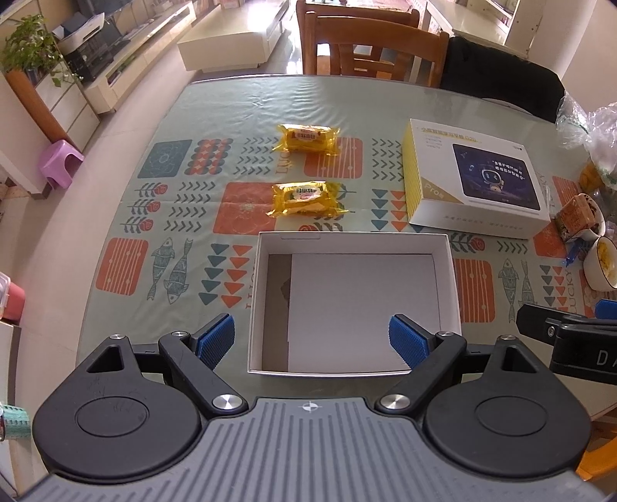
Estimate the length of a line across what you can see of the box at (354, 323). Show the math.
True span ≈ 18.5 cm
Endpoints: (354, 232), (354, 376)
Span in pixels = 376 - 232 = 144 px
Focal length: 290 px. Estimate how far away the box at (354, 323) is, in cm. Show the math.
Distance from the camera = focal length * true span / span in pixels = 290 * 18.5 / 144 = 37.3 cm
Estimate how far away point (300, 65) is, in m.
1.87
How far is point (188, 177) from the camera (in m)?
0.49
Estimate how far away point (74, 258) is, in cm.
125.7
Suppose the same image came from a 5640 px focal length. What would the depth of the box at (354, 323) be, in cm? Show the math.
Distance from the camera = focal length * true span / span in pixels = 5640 * 18.5 / 144 = 724.6 cm
